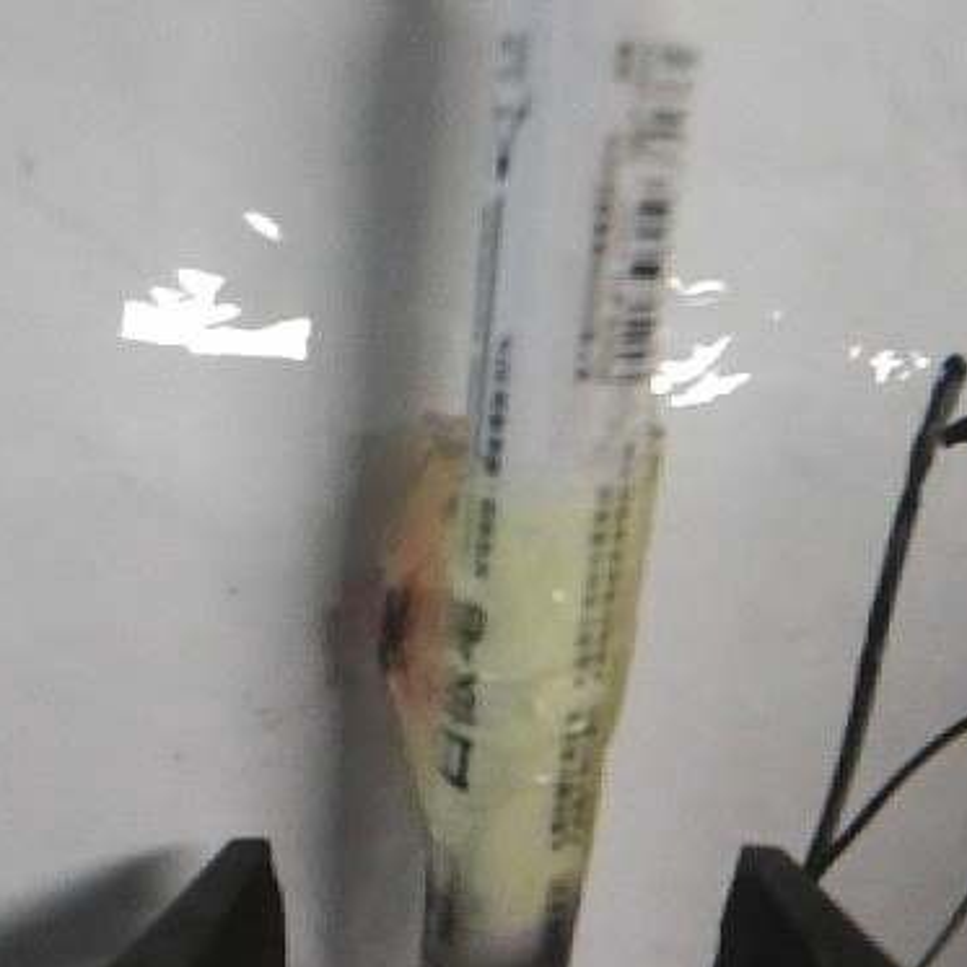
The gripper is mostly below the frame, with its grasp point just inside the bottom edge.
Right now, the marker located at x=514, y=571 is 3.4 centimetres from the gripper tips.
